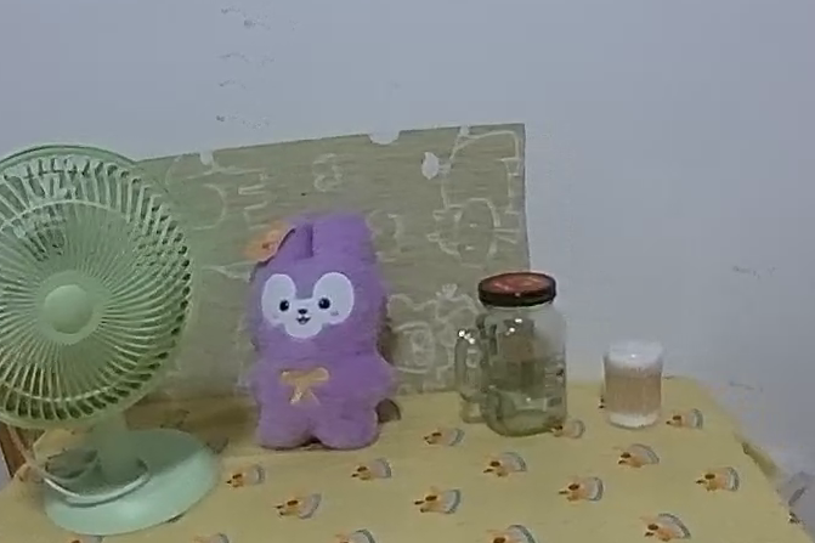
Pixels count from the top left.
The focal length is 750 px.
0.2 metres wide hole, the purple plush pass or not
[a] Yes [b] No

a

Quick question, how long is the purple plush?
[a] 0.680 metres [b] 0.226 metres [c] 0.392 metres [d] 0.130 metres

b

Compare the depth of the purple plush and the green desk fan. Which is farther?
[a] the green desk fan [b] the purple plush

b

